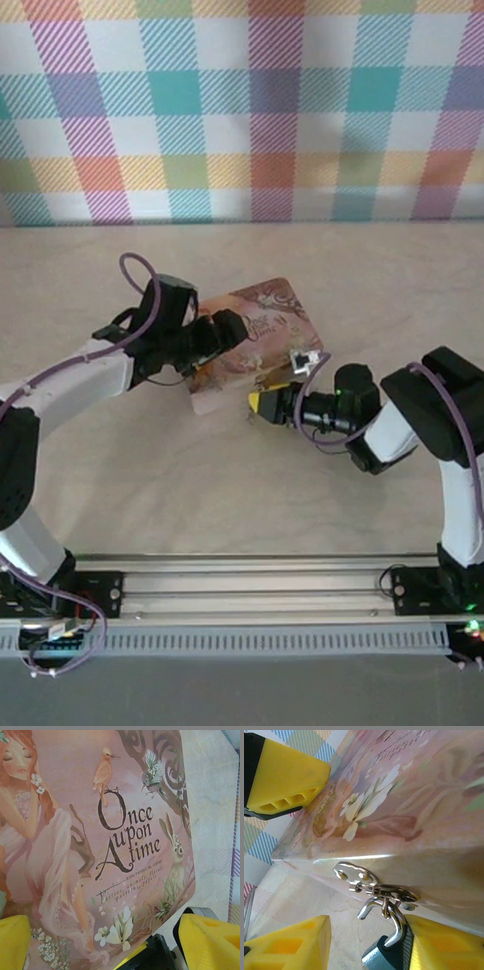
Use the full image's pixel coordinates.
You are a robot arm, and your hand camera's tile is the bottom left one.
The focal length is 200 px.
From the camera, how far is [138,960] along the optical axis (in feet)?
0.678

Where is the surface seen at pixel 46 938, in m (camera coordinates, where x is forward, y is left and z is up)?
(0.100, 0.039, -0.047)

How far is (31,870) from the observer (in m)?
0.093

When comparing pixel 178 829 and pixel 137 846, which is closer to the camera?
pixel 137 846

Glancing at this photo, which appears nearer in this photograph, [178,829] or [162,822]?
[162,822]

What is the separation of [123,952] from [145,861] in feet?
0.228

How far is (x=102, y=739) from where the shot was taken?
123 millimetres

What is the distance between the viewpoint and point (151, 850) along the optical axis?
0.531 ft

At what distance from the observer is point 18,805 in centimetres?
8.8

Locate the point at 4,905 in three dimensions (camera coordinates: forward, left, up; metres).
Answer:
(0.085, 0.053, -0.026)

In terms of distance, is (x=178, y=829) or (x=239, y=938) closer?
(x=239, y=938)

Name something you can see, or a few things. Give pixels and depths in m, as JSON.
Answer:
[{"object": "tin", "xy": [95, 830], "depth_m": 0.122}]

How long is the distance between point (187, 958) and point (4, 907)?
0.085 m

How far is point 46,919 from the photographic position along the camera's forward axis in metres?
0.100

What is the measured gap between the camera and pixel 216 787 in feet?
1.637

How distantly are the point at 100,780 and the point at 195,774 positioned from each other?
1.148 ft

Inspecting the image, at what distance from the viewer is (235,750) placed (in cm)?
64.0

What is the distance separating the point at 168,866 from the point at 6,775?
5.64 inches
